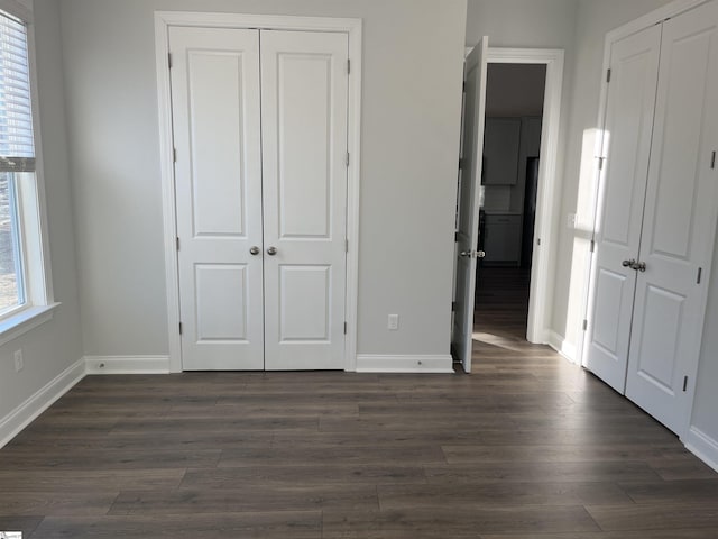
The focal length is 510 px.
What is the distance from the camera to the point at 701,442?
8.98 ft

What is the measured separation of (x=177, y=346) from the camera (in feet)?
12.4

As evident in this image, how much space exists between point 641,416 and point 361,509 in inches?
79.9

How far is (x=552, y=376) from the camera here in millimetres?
3846

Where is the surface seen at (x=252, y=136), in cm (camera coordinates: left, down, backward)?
(74, -93, -356)

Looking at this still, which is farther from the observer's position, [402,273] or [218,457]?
[402,273]

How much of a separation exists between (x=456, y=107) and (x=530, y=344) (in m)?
2.25

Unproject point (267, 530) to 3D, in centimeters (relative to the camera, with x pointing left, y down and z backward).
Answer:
(38, 108, -211)

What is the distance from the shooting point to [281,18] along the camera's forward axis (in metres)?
3.45

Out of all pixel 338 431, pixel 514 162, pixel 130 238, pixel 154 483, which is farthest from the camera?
pixel 514 162

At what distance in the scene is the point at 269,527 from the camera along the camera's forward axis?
2129 millimetres

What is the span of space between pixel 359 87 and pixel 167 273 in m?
1.89

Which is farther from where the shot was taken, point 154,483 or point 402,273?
point 402,273

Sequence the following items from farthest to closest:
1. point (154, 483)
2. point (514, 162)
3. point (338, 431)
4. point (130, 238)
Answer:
point (514, 162) > point (130, 238) > point (338, 431) > point (154, 483)

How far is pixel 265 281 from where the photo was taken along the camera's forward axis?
3.73m

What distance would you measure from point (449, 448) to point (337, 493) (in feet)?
2.40

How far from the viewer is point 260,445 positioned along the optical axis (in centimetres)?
279

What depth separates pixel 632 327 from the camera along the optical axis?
340cm

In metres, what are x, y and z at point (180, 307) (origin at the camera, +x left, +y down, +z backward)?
(1.31, 0.27, -3.72)

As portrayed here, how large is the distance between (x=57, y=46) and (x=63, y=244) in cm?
129

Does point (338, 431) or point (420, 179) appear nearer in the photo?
point (338, 431)

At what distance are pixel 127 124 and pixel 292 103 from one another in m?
1.14

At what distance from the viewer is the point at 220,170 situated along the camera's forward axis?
359 cm
